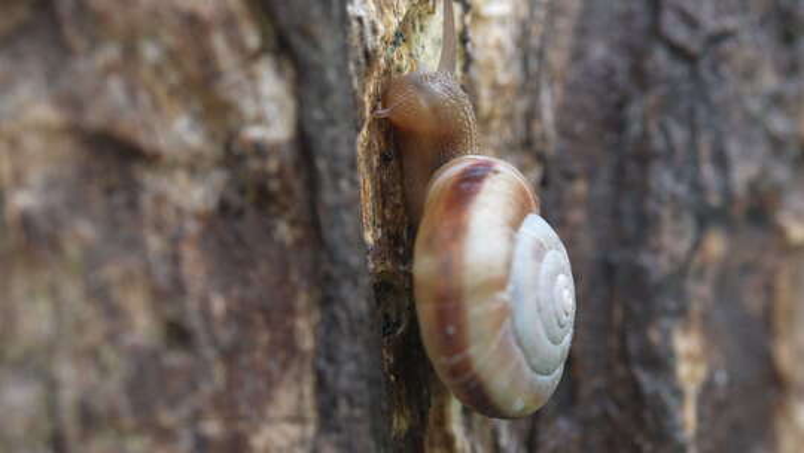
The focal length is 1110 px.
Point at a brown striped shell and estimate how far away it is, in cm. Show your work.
Location: (492, 289)
Endpoints: (471, 158), (512, 415)
Apparent size = √((512 - 471)² + (415 - 158)²) = 260 px
Actual size ≈ 2.1 cm
Distance from the camera = focal length · actual size / apparent size = 1110 · 2.1 / 260 = 9.0 cm
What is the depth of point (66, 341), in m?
0.070
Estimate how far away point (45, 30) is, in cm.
6.9
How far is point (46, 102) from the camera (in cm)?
6.9
